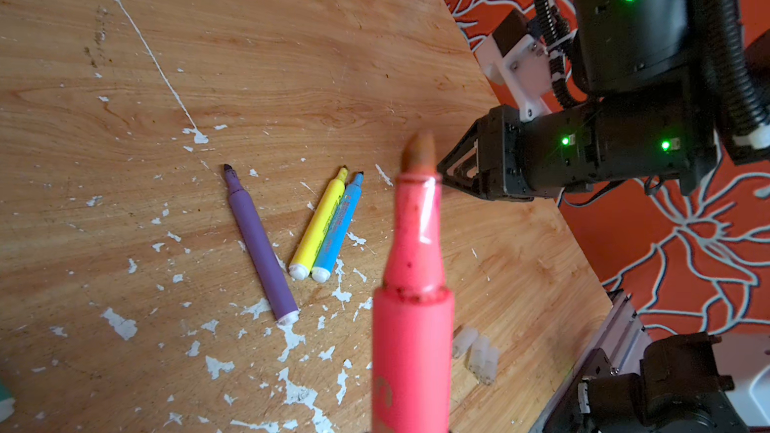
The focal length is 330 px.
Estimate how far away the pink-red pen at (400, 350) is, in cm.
5.6
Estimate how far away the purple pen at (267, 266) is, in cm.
23.7
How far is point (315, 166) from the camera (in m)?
0.313
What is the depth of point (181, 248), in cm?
22.0
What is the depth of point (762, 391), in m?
0.278
